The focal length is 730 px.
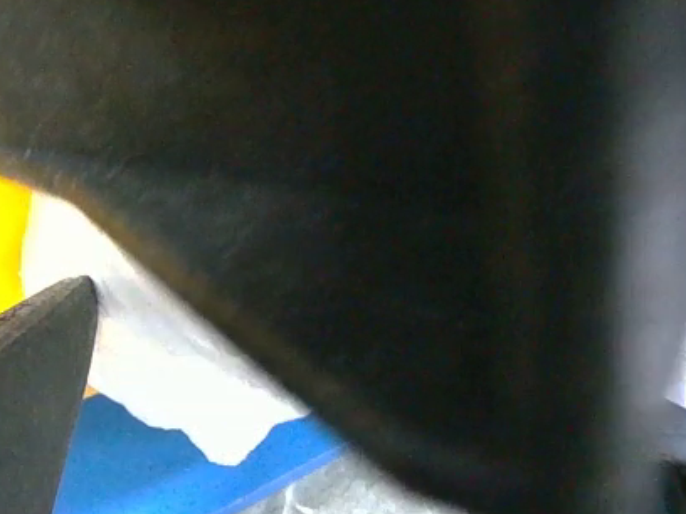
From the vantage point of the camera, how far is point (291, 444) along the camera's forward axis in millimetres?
335

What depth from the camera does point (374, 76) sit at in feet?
0.138

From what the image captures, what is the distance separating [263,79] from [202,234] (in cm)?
1.2

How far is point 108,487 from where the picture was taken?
11.47 inches

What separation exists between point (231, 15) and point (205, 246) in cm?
1.6

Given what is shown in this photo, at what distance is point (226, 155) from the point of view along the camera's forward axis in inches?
1.99

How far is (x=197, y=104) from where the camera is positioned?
0.165 ft

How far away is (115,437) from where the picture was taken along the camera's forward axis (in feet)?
1.011

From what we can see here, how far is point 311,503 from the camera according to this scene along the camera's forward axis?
32.8 centimetres

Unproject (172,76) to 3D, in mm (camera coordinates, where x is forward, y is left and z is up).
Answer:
(51, 12, 13)

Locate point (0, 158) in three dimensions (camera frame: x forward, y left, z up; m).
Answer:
(0.067, 0.033, 0.009)

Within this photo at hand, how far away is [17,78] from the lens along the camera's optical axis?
61 millimetres

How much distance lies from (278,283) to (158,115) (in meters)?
0.017

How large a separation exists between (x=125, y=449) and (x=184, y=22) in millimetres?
287

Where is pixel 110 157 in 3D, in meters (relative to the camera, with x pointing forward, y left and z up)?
(0.057, 0.019, 0.008)

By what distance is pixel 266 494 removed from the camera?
0.321 m

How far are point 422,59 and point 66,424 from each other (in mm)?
114
